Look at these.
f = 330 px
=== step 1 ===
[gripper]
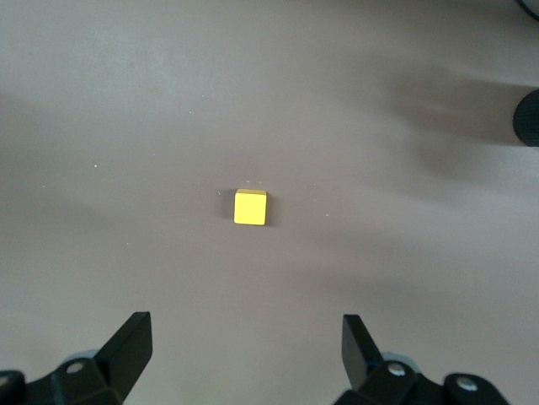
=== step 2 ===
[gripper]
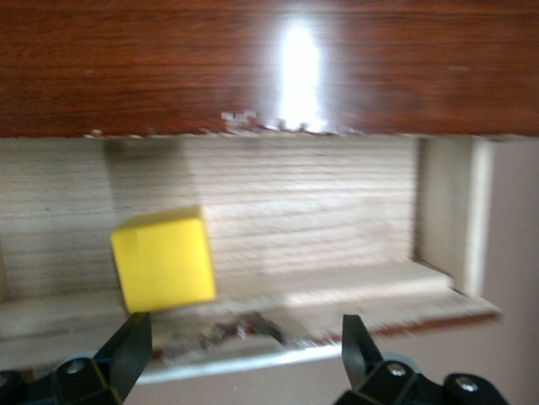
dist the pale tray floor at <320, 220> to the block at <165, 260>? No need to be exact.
about 12 cm
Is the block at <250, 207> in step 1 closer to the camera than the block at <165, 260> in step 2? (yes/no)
no
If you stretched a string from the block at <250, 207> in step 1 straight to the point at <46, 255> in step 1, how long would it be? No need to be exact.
about 40 cm
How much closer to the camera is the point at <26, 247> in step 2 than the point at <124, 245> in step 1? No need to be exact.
38 cm
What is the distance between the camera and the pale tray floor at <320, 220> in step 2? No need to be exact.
about 25 cm
